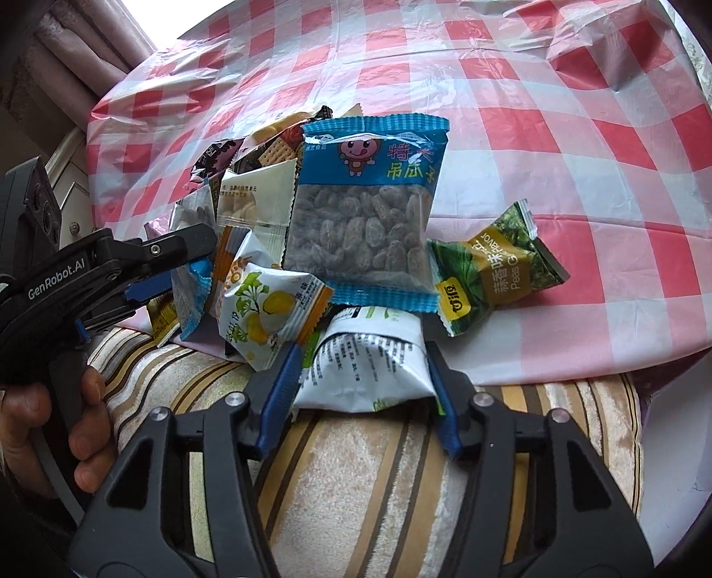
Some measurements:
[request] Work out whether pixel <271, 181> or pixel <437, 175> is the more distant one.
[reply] Pixel <271, 181>.
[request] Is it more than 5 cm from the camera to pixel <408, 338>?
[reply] Yes.
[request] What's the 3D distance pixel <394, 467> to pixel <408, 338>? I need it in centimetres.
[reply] 5.0 cm.
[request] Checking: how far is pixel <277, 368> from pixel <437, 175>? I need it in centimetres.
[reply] 10.7 cm.
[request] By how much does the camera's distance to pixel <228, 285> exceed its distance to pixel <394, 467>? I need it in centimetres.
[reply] 3.9 cm.
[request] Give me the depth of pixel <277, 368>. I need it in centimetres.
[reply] 9.0 cm.
